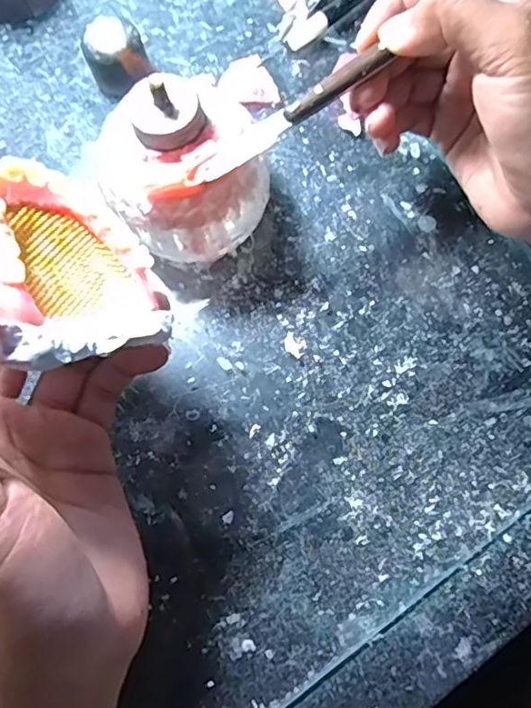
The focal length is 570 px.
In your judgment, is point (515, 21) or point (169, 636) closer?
point (515, 21)

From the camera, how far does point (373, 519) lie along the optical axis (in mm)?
242

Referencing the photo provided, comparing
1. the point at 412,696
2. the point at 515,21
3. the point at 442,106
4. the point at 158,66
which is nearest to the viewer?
the point at 515,21

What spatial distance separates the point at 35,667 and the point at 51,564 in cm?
2.4

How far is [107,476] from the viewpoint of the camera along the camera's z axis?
0.713ft

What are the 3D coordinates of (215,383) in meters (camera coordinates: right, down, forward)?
(-0.022, 0.014, 0.263)

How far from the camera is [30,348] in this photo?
164 mm

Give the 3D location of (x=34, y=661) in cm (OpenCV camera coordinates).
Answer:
(-5.7, 7.6, 15.0)

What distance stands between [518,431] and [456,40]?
0.530 ft

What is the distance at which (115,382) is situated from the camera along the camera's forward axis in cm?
22.3

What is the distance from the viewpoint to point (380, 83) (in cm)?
22.7

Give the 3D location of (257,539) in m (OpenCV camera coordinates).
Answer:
(-0.003, 0.077, 0.242)

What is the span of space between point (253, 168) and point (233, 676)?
20.7 centimetres

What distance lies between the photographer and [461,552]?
0.24 meters

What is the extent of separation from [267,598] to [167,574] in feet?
0.14

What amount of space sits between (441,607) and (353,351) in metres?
0.11

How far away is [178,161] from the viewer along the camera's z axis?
22.8 centimetres

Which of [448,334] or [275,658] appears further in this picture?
[448,334]

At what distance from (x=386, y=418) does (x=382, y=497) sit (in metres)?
0.03

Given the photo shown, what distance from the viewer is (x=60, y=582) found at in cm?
15.6

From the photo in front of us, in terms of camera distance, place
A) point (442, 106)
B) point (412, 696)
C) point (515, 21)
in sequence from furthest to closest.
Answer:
point (442, 106)
point (412, 696)
point (515, 21)

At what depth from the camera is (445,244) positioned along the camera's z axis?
0.912ft
